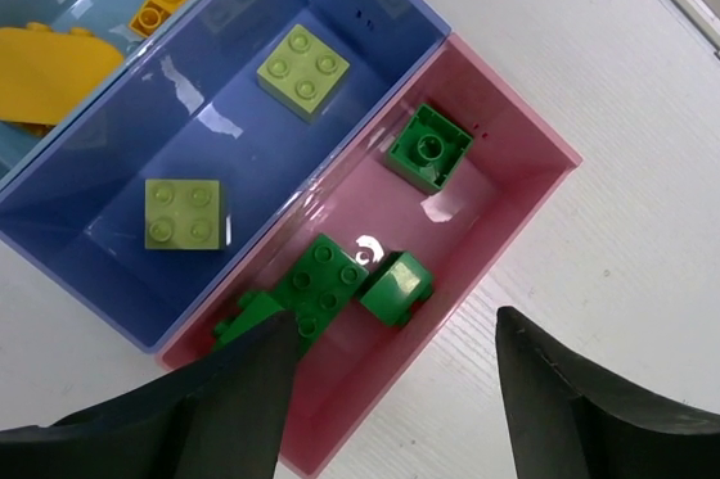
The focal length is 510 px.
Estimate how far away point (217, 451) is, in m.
0.09
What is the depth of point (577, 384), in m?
0.09
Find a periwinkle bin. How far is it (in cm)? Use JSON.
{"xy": [187, 112], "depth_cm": 23.9}
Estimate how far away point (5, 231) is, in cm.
17.1
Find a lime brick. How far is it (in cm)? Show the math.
Pixel: (304, 71)
Edges: (274, 50), (331, 95)
Size in pixels = √((331 - 274)² + (95 - 50)²) = 73 px
Real size ≈ 3.3 cm
Distance from the camera = focal length · real size / size in pixels = 510 · 3.3 / 73 = 23.1 cm
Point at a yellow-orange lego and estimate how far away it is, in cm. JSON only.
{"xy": [49, 69], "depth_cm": 20.6}
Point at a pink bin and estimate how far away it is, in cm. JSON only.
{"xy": [455, 230], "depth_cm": 27.1}
